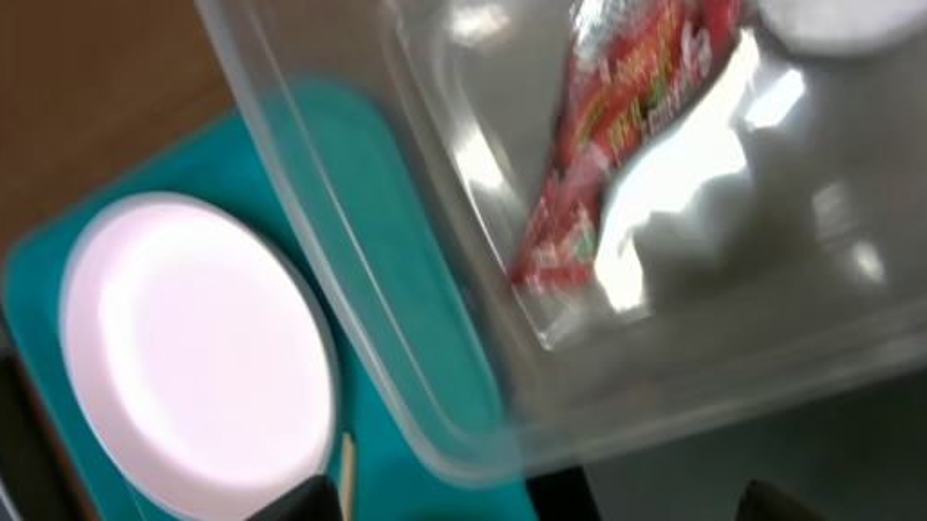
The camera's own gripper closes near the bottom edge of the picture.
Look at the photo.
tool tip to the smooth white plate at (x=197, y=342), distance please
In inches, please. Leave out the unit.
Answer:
11.9
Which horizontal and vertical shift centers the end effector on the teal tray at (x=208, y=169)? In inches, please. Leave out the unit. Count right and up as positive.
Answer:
-6.8, 0.1
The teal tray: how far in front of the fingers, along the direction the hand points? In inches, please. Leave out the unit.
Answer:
9.2
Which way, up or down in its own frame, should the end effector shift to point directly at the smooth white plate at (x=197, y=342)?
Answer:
down
